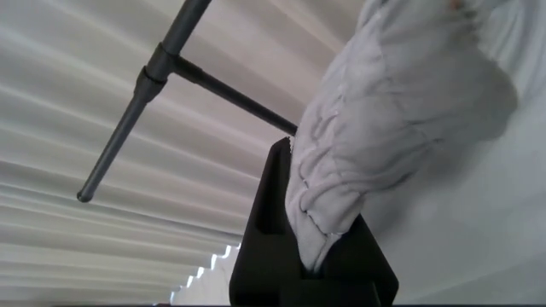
The distance between the lens and pixel x=310, y=60 is 116 centimeters.
The depth of pixel x=227, y=225 minus the depth of pixel x=131, y=162 comes out to 53 centimeters.
Of pixel x=197, y=278 and pixel x=95, y=268, the one sitting further away is pixel x=197, y=278.
A straight line from pixel x=95, y=268 to pixel x=131, y=162 would be 103 centimeters long.
